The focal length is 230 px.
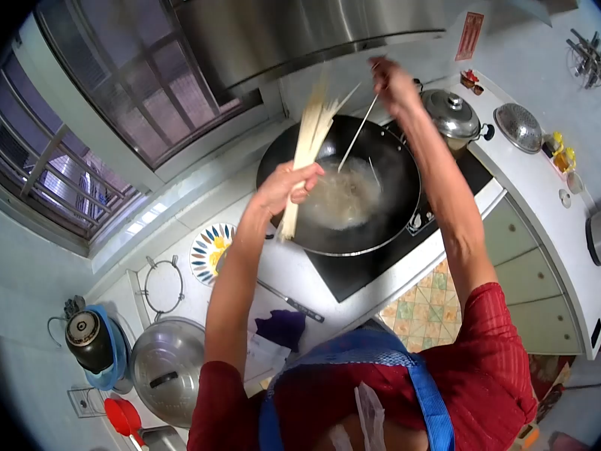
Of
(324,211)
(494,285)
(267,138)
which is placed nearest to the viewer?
(494,285)

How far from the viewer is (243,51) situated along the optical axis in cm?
66.0

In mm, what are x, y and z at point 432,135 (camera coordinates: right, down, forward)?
(186, -128, 271)

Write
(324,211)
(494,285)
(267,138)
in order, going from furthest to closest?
(267,138)
(324,211)
(494,285)

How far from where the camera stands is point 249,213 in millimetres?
362

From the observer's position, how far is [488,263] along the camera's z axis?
22.7 centimetres

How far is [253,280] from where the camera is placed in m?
0.36

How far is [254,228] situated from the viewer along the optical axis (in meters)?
0.37

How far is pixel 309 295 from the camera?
63.9cm

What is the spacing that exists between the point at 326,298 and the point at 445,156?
0.49 m

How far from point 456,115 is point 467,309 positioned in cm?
61.9

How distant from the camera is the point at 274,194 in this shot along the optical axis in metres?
0.37

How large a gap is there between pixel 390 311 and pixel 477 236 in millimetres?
1149

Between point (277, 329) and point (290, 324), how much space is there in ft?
0.13

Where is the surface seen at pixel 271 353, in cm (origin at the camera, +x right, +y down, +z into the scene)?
(-8.3, 33.9, 54.6)

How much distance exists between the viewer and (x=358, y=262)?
0.81 metres

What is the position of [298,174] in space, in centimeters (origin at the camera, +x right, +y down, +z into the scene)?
(-0.4, -8.2, 37.2)

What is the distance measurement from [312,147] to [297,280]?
1.356ft

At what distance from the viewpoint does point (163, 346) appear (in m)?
0.56

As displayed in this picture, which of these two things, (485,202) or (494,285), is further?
(485,202)

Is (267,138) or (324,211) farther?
(267,138)

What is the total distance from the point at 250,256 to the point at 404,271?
47.0cm
